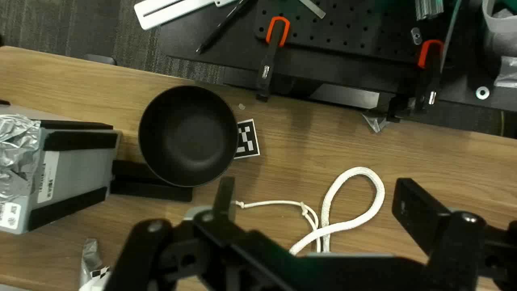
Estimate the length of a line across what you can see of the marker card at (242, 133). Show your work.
Real span ≈ 6.8 cm
Opposite edges: (240, 121), (247, 157)
Apparent span = √((247 - 240)² + (157 - 121)²) = 37 px
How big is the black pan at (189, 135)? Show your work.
Real span ≈ 17.8 cm
Opposite edges: (188, 85), (188, 186)
Apparent span = 186 - 85 = 101 px
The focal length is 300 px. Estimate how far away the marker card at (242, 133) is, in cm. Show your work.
Distance = focal length × real span / apparent span = 300 × 6.8 / 37 = 55.1 cm
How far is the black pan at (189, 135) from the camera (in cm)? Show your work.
Distance = focal length × real span / apparent span = 300 × 17.8 / 101 = 52.9 cm
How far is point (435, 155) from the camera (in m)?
0.549
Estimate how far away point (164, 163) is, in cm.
54.7
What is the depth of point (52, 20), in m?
1.390
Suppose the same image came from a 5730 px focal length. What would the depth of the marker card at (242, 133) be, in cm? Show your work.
Distance = focal length × real span / apparent span = 5730 × 6.8 / 37 = 1053.1 cm
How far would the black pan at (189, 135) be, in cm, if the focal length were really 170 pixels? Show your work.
Distance = focal length × real span / apparent span = 170 × 17.8 / 101 = 30.0 cm
